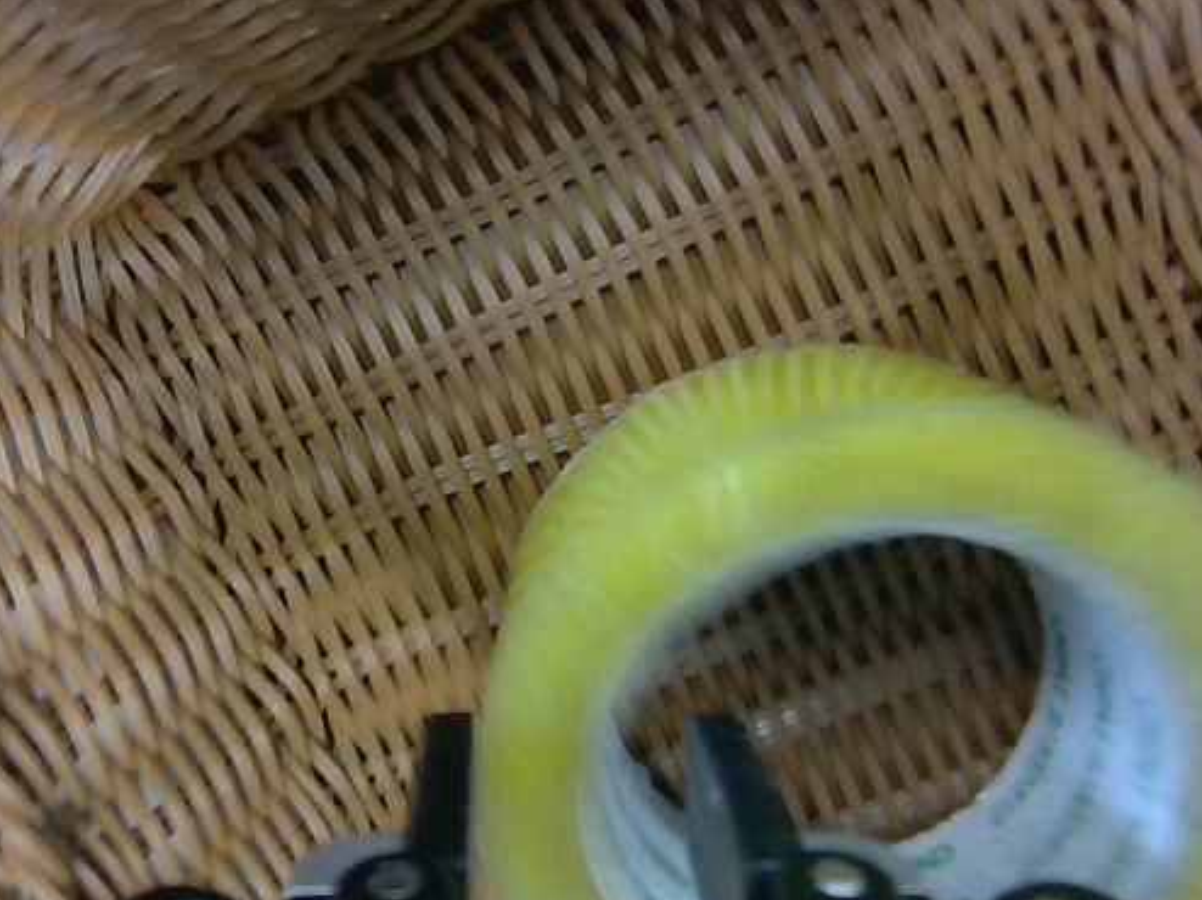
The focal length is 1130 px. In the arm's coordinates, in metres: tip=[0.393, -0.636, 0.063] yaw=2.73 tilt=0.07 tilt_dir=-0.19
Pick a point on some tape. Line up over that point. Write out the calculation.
Tape: at (762, 463)
Where the gripper would land: (582, 784)
Offset right in the picture ≈ 0.024 m
Offset up in the picture ≈ 0.047 m
Picture right, in the arm's axes = (cos(yaw), sin(yaw)) = (cos(2.73), sin(2.73)) = (-0.916, 0.400)
Picture up, in the arm's axes = (-sin(yaw), cos(yaw)) = (-0.400, -0.916)
Move = offset right * picture right + offset up * picture up = 0.024 * (-0.916, 0.400) + 0.047 * (-0.400, -0.916) = (-0.041, -0.033) m
New position = tip + move = (0.393, -0.636) + (-0.041, -0.033) = (0.352, -0.669) m
Distance to move = sqrt((-0.041)^2 + (-0.033)^2) = 0.053 m
Already lined up (within 0.02 m)? 0.053 >= 0.02, so no
